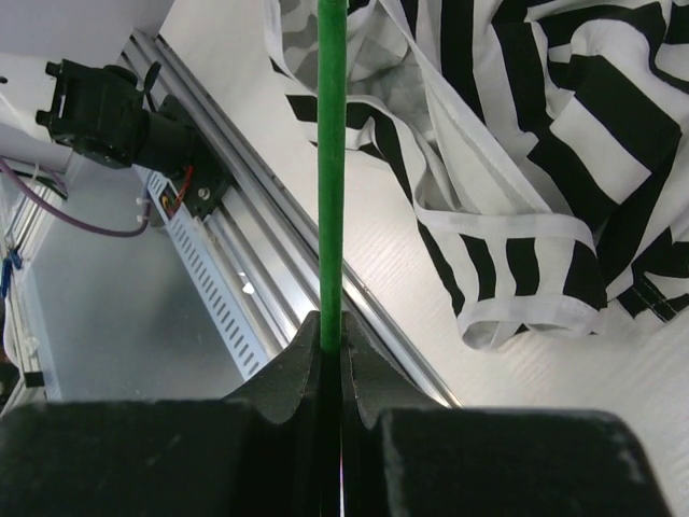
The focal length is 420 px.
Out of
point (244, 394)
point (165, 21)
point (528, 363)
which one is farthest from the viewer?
point (165, 21)

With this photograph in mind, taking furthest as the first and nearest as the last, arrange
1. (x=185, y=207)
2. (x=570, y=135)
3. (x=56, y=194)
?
(x=56, y=194) > (x=185, y=207) > (x=570, y=135)

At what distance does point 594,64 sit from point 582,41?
50mm

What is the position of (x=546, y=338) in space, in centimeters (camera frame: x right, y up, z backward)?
(12.3, -4.7, -25.6)

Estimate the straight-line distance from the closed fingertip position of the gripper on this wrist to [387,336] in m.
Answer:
0.181

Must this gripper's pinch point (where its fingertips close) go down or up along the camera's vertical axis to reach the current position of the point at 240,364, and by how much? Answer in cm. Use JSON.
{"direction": "down", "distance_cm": 8.0}

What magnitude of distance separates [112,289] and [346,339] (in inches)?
22.78

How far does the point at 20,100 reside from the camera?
0.369 meters

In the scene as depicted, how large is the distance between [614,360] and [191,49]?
1.908 ft

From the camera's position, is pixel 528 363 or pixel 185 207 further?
pixel 185 207

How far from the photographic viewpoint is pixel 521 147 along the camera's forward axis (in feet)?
0.818

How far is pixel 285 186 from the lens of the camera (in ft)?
1.348

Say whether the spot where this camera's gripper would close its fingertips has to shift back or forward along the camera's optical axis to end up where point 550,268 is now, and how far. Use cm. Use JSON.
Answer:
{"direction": "forward", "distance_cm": 5.5}

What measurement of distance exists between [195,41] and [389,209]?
39.8 cm

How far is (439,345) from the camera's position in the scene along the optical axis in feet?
0.973

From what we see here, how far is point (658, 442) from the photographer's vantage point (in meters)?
0.218

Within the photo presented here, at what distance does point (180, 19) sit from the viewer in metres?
0.579

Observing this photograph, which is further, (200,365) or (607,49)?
(200,365)

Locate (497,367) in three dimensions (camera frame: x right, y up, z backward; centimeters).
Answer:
(9.9, -6.8, -27.1)

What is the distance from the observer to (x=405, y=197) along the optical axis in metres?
0.328

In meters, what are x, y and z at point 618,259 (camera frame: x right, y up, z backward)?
(0.140, 0.002, -0.214)

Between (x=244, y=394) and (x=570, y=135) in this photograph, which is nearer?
(x=244, y=394)

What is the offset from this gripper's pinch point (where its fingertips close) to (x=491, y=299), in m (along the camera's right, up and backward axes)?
(0.086, -0.001, -0.086)

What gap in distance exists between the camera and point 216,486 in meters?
0.030

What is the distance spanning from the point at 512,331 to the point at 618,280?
0.217 ft

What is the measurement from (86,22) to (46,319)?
486 mm

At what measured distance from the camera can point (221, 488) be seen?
1.19 inches
